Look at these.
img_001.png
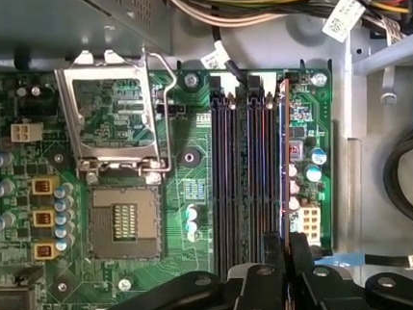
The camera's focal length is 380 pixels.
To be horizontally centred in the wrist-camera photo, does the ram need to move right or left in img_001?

left

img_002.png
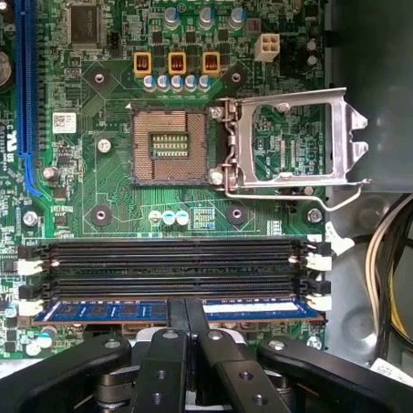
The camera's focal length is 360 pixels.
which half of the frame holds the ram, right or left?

left

